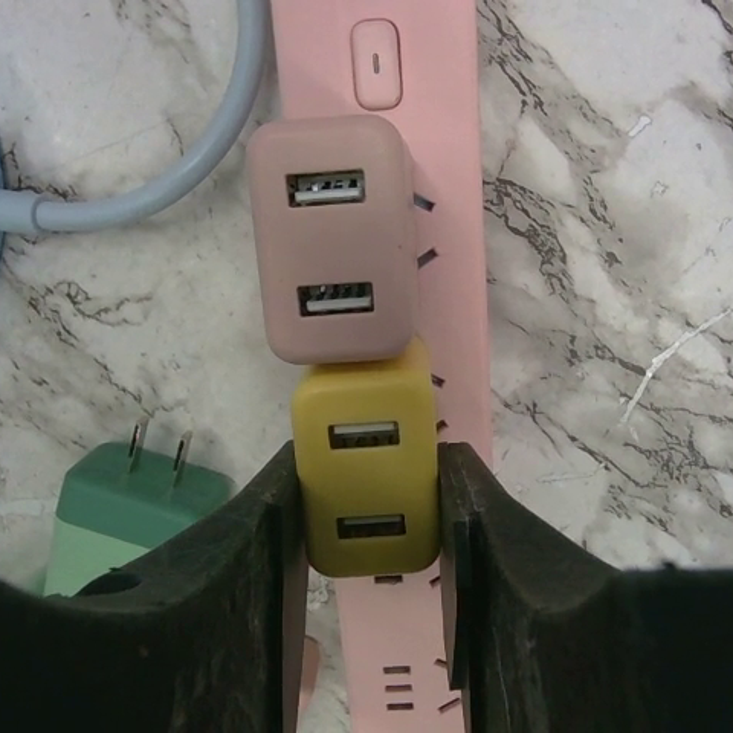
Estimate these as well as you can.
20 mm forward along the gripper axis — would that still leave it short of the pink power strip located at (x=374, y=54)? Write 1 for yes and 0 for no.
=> 1
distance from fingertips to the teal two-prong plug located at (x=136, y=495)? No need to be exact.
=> Looks like 3 in.
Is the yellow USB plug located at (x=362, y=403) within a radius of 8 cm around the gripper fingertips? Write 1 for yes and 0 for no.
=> 1
